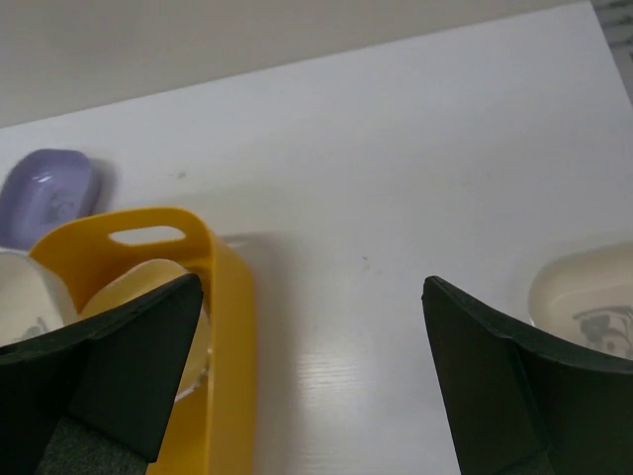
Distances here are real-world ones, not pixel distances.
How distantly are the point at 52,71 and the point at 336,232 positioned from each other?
0.445 meters

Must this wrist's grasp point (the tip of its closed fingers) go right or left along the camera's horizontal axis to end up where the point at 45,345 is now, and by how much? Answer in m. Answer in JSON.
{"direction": "left", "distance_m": 0.052}

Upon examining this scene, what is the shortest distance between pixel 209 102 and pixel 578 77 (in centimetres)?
45.3

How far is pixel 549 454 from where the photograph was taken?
0.223ft

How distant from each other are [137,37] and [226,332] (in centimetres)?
38.5

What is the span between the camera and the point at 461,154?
1.392 feet

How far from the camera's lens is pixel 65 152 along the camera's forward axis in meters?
0.524

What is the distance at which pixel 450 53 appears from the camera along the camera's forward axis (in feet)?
1.548

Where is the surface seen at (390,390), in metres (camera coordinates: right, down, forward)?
(0.061, 0.146, 0.362)

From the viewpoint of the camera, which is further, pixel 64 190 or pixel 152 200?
pixel 64 190

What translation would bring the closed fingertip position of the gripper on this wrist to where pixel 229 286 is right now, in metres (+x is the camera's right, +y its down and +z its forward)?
(-0.080, 0.027, 0.199)

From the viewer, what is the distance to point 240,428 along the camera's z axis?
0.337 metres

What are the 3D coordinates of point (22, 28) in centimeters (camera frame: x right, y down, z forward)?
(-35.6, -24.3, 45.2)

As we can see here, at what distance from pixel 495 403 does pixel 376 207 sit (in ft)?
1.138

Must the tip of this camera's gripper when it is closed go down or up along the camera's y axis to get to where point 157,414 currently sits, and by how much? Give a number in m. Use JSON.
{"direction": "down", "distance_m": 0.033}

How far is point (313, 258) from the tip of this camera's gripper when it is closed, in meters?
0.274

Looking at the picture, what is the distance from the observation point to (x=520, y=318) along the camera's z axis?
0.357 meters

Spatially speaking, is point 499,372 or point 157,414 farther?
point 157,414

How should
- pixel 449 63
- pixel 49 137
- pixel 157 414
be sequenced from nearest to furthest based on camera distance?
pixel 157 414
pixel 449 63
pixel 49 137

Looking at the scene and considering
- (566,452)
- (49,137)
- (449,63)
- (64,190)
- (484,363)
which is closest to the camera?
(566,452)

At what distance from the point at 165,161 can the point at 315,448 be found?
392mm

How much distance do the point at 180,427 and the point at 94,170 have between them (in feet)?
1.140

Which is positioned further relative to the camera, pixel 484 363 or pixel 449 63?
pixel 449 63

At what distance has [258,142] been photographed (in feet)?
1.610

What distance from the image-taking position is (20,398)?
6.2cm

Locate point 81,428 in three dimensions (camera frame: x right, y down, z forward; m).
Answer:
(-0.049, 0.039, 0.078)

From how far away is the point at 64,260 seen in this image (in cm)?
39.0
